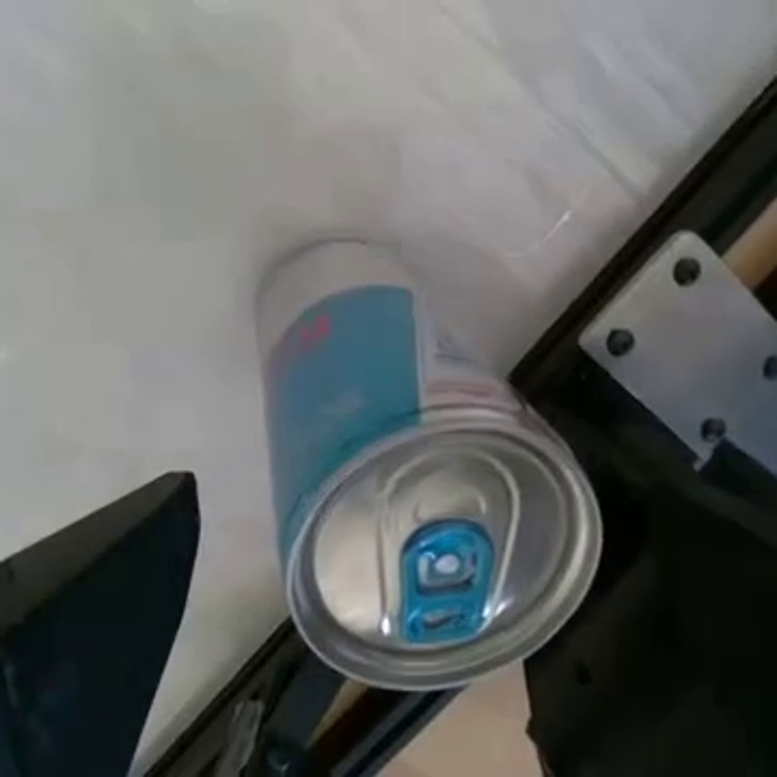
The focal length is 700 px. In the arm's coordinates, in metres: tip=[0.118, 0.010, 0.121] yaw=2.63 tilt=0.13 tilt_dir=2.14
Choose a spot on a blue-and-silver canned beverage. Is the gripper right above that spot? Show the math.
Blue-and-silver canned beverage: pixel (411, 508)
Spot straight below the gripper: (418, 464)
Offset right in the image ≈ 0.000 m
Offset up in the image ≈ -0.009 m
Image right, in the arm's axes = (cos(yaw), sin(yaw)) = (cos(2.63), sin(2.63)) = (-0.872, 0.490)
Image up, in the arm's axes = (-sin(yaw), cos(yaw)) = (-0.490, -0.872)
Move = offset right · image right + offset up · image up = 0.000 · (-0.872, 0.490) + (-0.009) · (-0.490, -0.872) = (0.004, 0.008) m
Goal = tip + move = (0.118, 0.010) + (0.004, 0.008) = (0.122, 0.018) m
Length of the move = √(0.004² + 0.008²) = 0.009 m
Lined up (within 0.02 m)? 0.009 < 0.02, so yes
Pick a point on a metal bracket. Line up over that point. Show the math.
Metal bracket: pixel (734, 370)
Spot straight below the gripper: (418, 464)
Offset right in the image ≈ 0.130 m
Offset up in the image ≈ -0.030 m, after correcting for the viewing angle (in raw pixels, the point is above the landing spot)
Image right, in the arm's axes = (cos(yaw), sin(yaw)) = (cos(2.63), sin(2.63)) = (-0.872, 0.490)
Image up, in the arm's axes = (-sin(yaw), cos(yaw)) = (-0.490, -0.872)
Move = offset right · image right + offset up · image up = 0.130 · (-0.872, 0.490) + (-0.030) · (-0.490, -0.872) = (-0.099, 0.090) m
Goal = tip + move = (0.118, 0.010) + (-0.099, 0.090) = (0.019, 0.100) m
Length of the move = √((-0.099)² + 0.090²) = 0.134 m
Lined up to begin with (within 0.02 m)? 0.134 ≥ 0.02, so no
